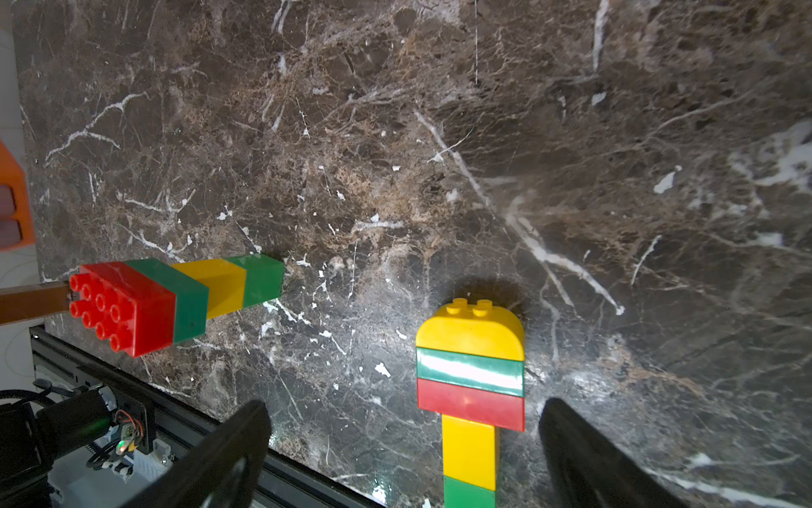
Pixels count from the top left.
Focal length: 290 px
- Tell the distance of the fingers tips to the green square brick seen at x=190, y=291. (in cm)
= 16.1
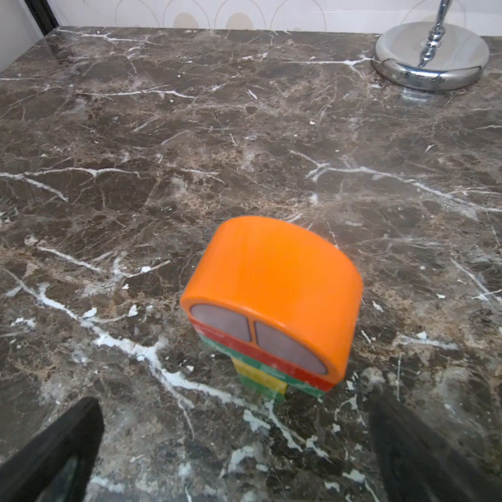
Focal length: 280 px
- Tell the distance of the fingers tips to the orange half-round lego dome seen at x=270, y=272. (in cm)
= 4.6
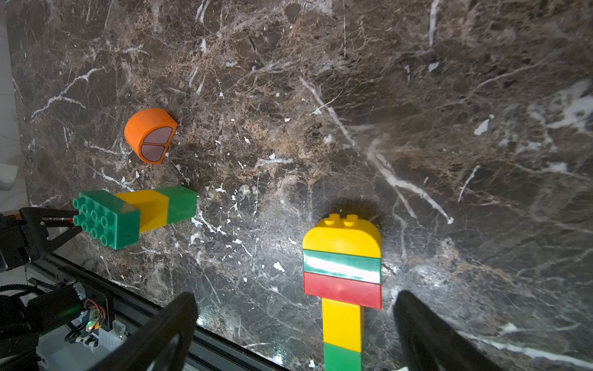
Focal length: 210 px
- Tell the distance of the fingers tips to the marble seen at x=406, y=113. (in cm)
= 15.4
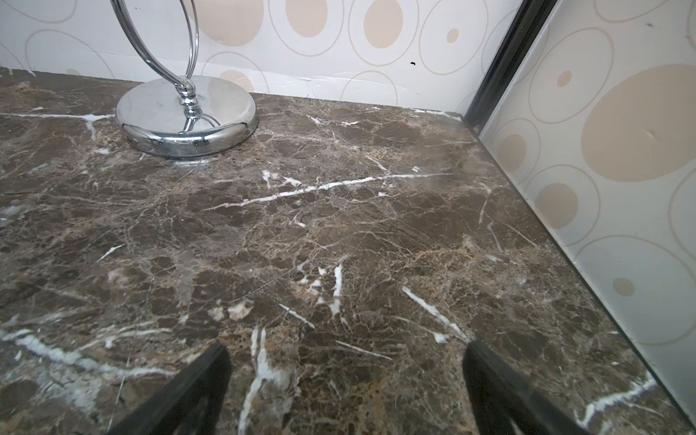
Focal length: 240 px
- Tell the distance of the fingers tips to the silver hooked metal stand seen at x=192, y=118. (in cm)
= 28.6
